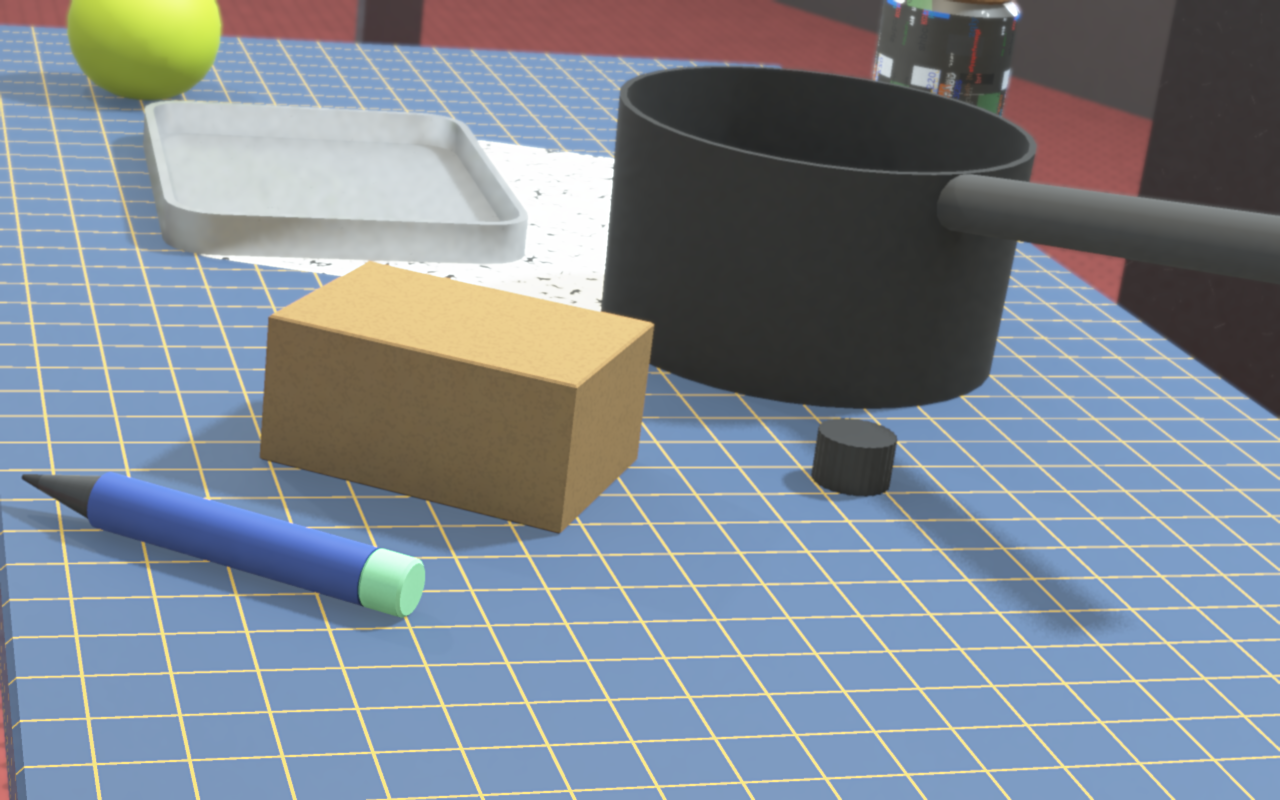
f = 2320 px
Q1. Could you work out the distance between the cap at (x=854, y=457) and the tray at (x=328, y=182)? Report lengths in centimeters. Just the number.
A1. 38.6

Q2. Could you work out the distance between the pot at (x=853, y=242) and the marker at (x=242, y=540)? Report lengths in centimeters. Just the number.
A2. 28.6

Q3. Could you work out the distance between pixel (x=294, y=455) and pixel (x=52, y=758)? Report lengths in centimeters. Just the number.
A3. 20.6

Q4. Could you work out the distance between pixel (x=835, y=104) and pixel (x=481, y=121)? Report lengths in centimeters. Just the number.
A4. 29.5

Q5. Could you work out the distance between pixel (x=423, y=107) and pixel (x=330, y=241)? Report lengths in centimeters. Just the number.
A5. 29.3

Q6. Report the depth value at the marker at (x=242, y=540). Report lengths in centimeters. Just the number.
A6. 68.9

